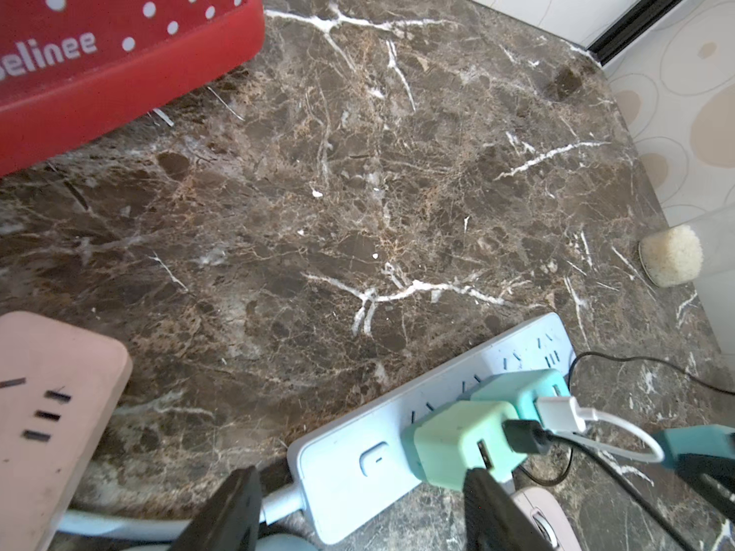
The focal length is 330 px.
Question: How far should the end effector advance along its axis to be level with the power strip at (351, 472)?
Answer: Roughly 1.9 in

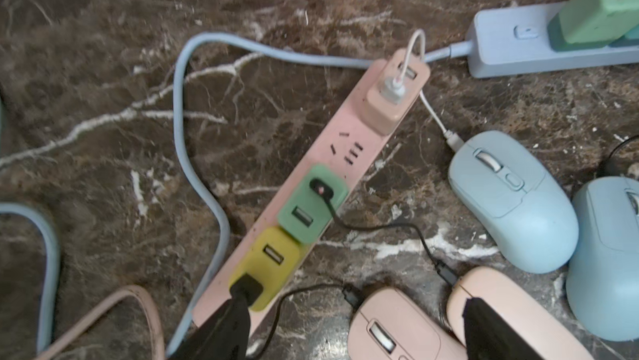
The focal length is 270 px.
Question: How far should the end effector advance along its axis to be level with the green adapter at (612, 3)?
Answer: Roughly 5.1 in

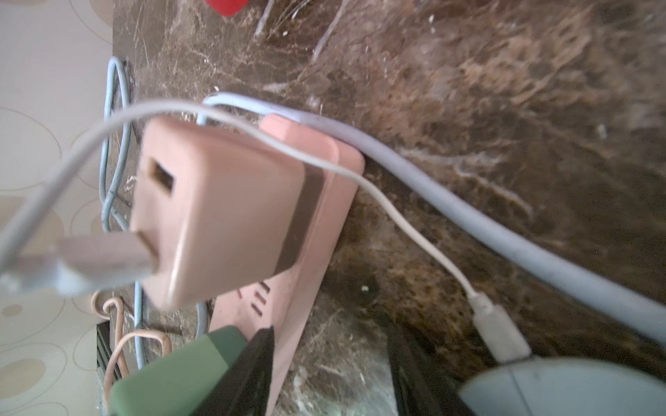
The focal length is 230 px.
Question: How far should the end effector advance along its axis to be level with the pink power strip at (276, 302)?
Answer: Roughly 0.4 in

